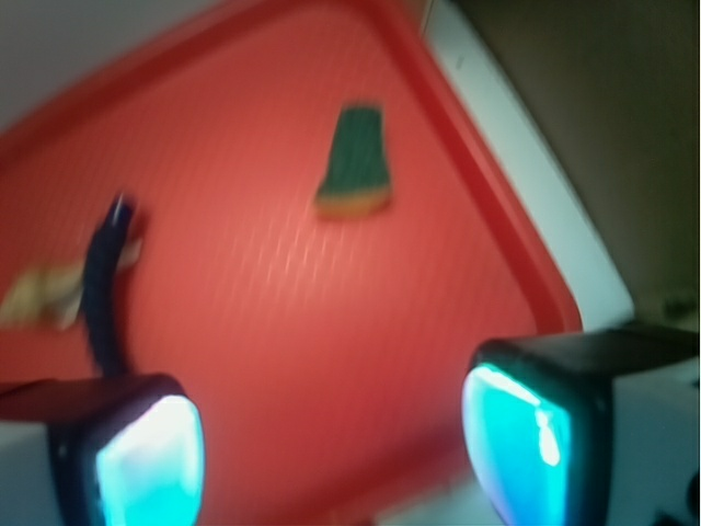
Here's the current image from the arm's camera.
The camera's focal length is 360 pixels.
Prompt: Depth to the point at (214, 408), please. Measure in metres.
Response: 0.204 m

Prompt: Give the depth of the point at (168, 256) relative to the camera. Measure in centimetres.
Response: 21.6 cm

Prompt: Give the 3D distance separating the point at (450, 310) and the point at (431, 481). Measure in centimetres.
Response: 9.2 cm

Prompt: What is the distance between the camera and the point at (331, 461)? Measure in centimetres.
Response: 19.8 cm

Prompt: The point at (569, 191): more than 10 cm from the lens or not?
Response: Yes

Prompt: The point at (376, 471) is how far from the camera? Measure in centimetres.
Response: 19.6 cm

